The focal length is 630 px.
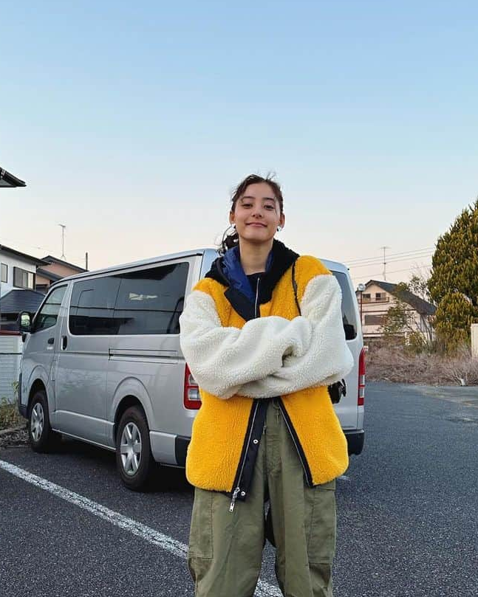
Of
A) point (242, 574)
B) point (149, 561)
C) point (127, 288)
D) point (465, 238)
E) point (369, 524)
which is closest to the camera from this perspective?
point (242, 574)

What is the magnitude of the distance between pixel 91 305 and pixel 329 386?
16.0 ft

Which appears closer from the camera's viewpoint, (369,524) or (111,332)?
(369,524)

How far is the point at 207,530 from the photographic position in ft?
6.16

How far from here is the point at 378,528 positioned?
14.6 feet

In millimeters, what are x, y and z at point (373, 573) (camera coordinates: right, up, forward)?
(765, -1568, 3534)

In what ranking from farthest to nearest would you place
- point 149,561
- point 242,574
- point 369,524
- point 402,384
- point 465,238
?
point 465,238
point 402,384
point 369,524
point 149,561
point 242,574

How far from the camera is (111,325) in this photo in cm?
606

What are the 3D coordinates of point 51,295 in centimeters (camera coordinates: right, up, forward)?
(-224, 3, 765)

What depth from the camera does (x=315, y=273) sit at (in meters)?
2.04

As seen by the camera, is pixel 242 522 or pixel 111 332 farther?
pixel 111 332

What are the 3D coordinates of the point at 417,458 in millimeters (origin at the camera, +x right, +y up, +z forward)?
(2069, -1857, 7210)

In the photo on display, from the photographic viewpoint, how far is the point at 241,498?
1.85m

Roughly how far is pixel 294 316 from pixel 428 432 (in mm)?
8055

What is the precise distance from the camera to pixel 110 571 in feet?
11.7

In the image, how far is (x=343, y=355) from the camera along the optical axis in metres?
1.93

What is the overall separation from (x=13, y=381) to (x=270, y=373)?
10036 millimetres

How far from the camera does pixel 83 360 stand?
6450 mm

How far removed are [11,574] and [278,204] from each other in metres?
2.71

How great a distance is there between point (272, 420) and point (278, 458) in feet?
0.37

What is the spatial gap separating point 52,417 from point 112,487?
1.70 metres

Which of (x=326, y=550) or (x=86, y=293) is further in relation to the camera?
(x=86, y=293)

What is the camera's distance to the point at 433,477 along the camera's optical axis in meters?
6.18
